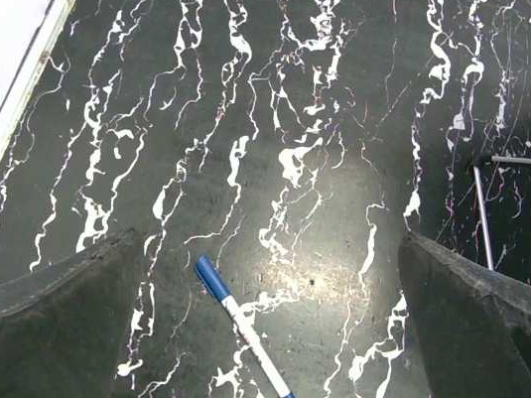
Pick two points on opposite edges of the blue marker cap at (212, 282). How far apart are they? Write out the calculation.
Real size ≈ 4.0 cm
Opposite edges: (197, 259), (223, 298)
Apparent size = √((223 - 197)² + (298 - 259)²) = 47 px
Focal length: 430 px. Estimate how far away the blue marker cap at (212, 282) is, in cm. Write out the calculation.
Distance from the camera = focal length · real size / apparent size = 430 · 4.0 / 47 = 36.6 cm
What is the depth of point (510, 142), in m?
0.454
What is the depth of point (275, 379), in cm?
35.2
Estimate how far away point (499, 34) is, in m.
0.495
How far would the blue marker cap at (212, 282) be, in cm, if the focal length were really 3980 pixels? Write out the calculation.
Distance from the camera = focal length · real size / apparent size = 3980 · 4.0 / 47 = 338.7 cm
